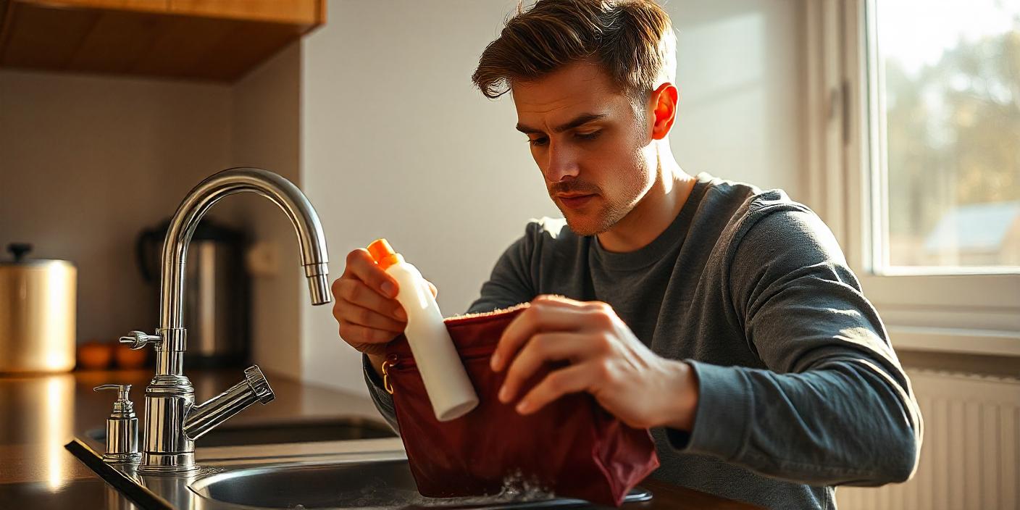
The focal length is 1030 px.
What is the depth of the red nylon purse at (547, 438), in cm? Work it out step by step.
Opposite edges: (399, 433), (650, 435)
Actual size ≈ 21.2 cm
Apparent size = sqrt((650 - 399)^2 + (435 - 433)^2) = 251 px
Depth = focal length * actual size / apparent size = 1030 * 21.2 / 251 = 87.0 cm
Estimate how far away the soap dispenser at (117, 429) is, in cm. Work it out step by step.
Opposite edges: (113, 384), (124, 463)
Actual size ≈ 8.8 cm
Apparent size = sqrt((124 - 113)^2 + (463 - 384)^2) = 80 px
Depth = focal length * actual size / apparent size = 1030 * 8.8 / 80 = 113.3 cm
